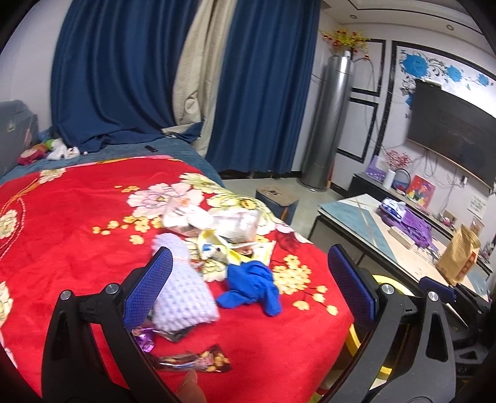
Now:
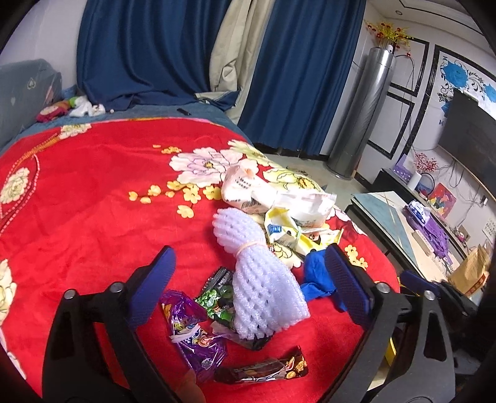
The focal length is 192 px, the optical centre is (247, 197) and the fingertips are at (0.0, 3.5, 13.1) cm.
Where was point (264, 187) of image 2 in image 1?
[198, 213]
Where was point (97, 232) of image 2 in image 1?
[69, 258]
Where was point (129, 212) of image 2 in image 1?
[93, 242]
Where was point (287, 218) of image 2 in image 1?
[217, 237]
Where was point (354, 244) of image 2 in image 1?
[295, 253]
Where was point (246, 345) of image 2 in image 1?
[169, 338]
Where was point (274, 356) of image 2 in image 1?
[195, 350]
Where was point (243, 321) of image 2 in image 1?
[161, 319]
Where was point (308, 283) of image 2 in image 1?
[230, 291]
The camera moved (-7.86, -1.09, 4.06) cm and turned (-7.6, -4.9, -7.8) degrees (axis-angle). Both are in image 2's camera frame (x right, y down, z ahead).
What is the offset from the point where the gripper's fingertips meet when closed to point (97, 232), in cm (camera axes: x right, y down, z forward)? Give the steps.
In image 1: (69, 258)
Lens distortion: too large to triangulate
Depth by eye ≈ 15.6 cm
Right of the camera ≈ -16.1 cm
Down from the camera ≈ 3.8 cm
Offset = (right, down, depth) - fingertips = (-16.1, 3.8, 15.6) - (0.0, 3.5, 13.1) = (-16.1, 0.3, 2.5) cm
Would closing now pinch that exact spot? no
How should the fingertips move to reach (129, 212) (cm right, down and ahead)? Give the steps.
In image 1: (93, 242)
Lens distortion: too large to triangulate
Depth by eye ≈ 19.8 cm
Right of the camera ≈ -14.2 cm
Down from the camera ≈ 1.8 cm
Offset = (right, down, depth) - fingertips = (-14.2, 1.8, 19.8) - (0.0, 3.5, 13.1) = (-14.2, -1.7, 6.7) cm
Would closing now pinch that exact spot? no
